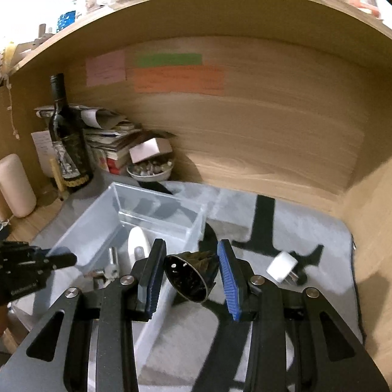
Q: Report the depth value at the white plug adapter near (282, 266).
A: About 8.8 in.
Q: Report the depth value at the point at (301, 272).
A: About 9.5 in.
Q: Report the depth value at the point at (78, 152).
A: About 12.3 in.
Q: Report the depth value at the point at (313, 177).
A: About 13.9 in.
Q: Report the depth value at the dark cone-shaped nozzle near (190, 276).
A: About 4.2 in.
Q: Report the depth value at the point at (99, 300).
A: About 2.6 in.
